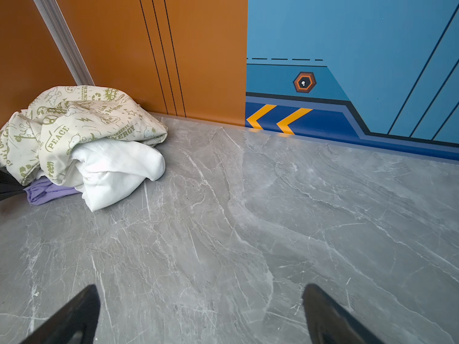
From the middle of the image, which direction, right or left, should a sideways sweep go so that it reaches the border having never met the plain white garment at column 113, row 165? right
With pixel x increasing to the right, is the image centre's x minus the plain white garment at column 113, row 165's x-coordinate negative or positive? positive
